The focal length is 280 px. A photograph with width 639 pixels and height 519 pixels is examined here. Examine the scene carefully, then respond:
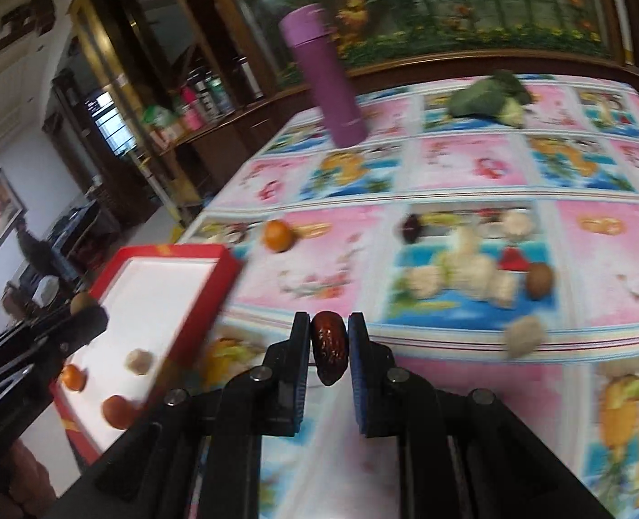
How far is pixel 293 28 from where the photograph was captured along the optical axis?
27.1cm

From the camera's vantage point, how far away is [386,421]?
0.06m

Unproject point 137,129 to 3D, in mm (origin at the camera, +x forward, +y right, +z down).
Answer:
(1684, -1448, -1013)

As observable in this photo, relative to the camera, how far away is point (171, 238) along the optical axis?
240.7cm

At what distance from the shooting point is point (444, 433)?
0.05 metres

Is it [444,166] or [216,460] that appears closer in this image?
[216,460]

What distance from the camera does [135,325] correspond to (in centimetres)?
26.8

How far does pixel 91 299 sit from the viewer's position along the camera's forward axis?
125mm

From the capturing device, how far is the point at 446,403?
0.219 feet

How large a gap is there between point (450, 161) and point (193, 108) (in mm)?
1748

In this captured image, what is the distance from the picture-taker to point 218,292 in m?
0.25

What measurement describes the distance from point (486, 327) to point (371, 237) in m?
0.13

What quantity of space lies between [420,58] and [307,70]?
2.988ft

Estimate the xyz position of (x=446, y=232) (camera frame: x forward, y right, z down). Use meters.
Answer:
(0.211, 0.103, -0.021)

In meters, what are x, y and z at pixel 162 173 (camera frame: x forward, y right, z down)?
(1.924, -1.273, -0.683)

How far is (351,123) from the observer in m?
0.37

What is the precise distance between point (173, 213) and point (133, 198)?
150.4 centimetres

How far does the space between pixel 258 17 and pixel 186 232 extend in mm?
1340

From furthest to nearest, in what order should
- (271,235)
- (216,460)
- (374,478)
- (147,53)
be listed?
(147,53) → (271,235) → (374,478) → (216,460)

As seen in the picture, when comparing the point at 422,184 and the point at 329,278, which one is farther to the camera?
the point at 422,184

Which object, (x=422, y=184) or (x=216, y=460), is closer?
(x=216, y=460)

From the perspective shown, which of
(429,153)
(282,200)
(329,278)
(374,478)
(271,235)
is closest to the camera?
(374,478)

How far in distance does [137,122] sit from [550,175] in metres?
2.37
